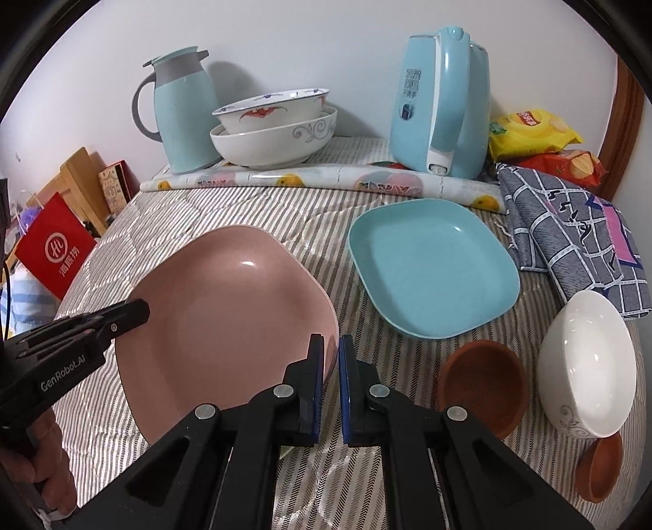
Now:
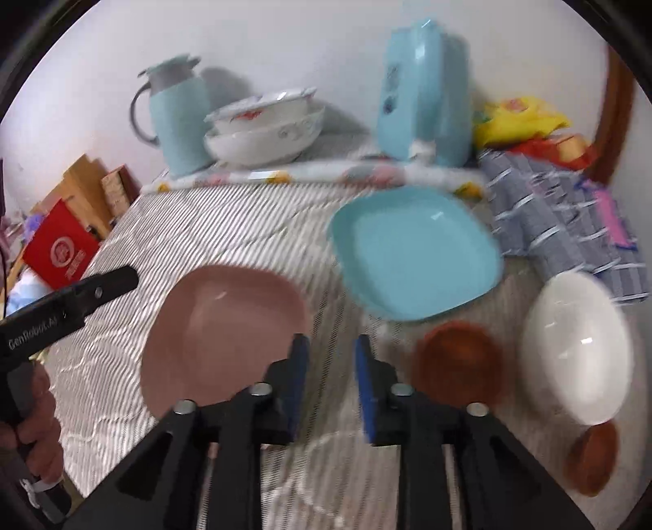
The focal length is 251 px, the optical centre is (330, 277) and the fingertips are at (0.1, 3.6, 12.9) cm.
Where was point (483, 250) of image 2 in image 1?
[502, 267]
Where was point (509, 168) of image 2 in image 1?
[525, 183]
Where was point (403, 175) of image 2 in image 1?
[419, 185]
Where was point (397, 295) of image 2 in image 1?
[417, 312]
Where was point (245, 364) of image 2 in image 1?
[255, 377]
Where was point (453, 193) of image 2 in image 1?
[469, 205]
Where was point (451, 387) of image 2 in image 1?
[472, 405]
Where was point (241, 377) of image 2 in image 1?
[251, 388]
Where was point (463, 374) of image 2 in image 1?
[484, 392]
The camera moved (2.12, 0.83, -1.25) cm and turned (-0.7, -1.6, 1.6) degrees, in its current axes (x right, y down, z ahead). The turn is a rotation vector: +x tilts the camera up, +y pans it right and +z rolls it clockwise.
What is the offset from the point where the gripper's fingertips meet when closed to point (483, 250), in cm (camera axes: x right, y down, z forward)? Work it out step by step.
Match in image 1: (502, 267)
Lens distortion: too large to triangulate
Depth: about 19.8 cm
Right of the camera: about 13.9 cm
Down from the camera: about -2.5 cm
Offset = (right, down, depth) - fingertips = (13.9, -2.5, 19.8) - (0.1, 3.6, 12.9) = (13.8, -6.1, 6.9) cm
Between the fingers? no
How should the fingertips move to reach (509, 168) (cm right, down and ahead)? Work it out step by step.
Match in image 1: (525, 183)
Lens distortion: too large to triangulate
Depth: about 20.4 cm
Right of the camera: about 19.7 cm
Down from the camera: about -12.1 cm
Offset = (right, down, depth) - fingertips = (19.7, -12.1, 20.4) - (0.1, 3.6, 12.9) = (19.6, -15.7, 7.5) cm
Between the fingers? no
